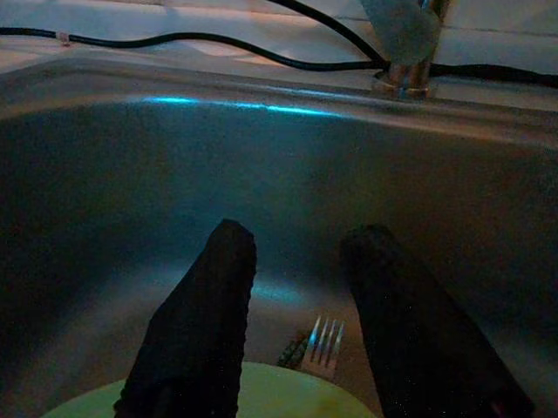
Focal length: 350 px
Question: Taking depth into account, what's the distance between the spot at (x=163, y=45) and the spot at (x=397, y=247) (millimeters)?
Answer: Roughly 306 millimeters in a straight line.

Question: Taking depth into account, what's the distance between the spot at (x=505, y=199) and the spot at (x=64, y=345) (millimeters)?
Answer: Roughly 304 millimeters in a straight line.

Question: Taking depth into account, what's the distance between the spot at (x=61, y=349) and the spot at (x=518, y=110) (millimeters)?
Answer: Roughly 337 millimeters in a straight line.

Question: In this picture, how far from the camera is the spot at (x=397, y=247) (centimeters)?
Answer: Its depth is about 8.5 centimeters.

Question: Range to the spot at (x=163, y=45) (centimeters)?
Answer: 31.5 centimeters or so.

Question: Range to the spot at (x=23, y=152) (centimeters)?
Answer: Maybe 20.8 centimeters.

